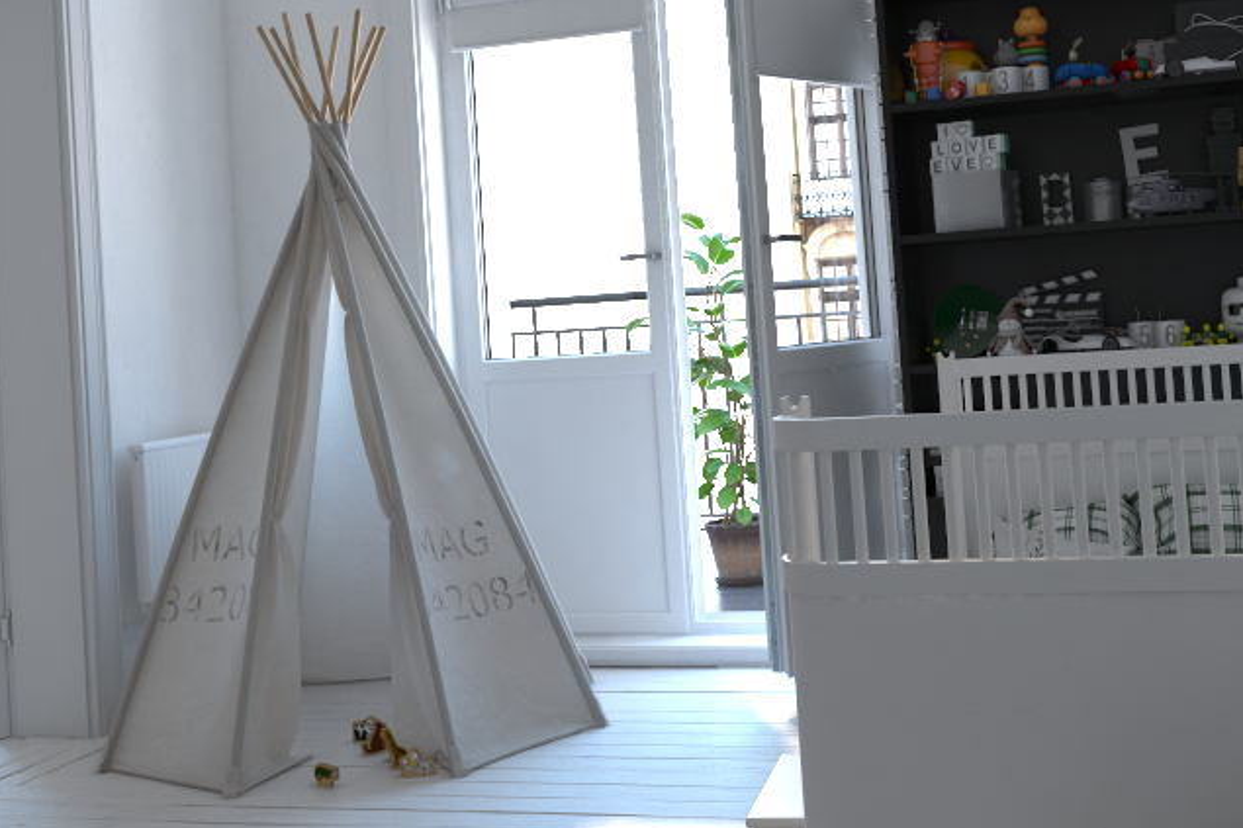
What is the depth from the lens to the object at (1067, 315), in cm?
416.2
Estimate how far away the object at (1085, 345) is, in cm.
399.6
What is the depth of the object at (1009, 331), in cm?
393.3
